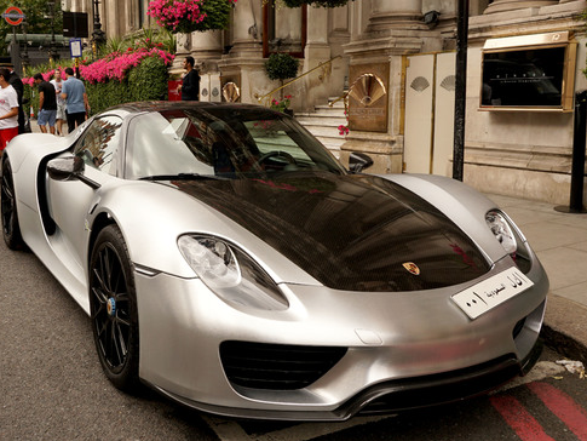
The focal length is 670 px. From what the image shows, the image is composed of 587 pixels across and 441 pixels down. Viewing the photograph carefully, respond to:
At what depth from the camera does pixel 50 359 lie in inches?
139

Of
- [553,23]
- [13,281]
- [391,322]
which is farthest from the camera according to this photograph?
[553,23]

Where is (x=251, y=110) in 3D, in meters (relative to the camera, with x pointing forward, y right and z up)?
(4.25, -0.27, 0.70)

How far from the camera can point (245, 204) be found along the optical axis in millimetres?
3111

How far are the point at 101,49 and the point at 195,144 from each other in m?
22.4

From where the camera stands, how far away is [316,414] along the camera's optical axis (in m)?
2.37

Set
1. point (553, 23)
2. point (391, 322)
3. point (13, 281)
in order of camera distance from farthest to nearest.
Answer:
point (553, 23) > point (13, 281) > point (391, 322)

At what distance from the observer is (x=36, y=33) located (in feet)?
148

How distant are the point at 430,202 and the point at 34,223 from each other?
2.95 metres

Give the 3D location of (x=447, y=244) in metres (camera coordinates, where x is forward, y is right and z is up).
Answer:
(3.03, 0.70, -0.11)

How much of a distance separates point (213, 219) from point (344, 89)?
12.6 meters

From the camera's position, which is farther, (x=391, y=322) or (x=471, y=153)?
(x=471, y=153)

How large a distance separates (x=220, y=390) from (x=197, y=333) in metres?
0.22

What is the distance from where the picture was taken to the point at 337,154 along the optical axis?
471 inches

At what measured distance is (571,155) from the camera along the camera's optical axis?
24.3 feet

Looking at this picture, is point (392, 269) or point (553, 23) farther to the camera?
point (553, 23)

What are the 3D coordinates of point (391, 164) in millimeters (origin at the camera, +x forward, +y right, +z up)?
(9920, 1454, 836)

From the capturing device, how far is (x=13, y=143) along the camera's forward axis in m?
5.87

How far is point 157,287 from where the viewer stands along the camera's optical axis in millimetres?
2609

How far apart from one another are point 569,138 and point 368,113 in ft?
11.4

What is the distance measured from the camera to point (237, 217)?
9.60ft

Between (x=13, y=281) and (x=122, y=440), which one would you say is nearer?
(x=122, y=440)

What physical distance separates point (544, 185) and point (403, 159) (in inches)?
102
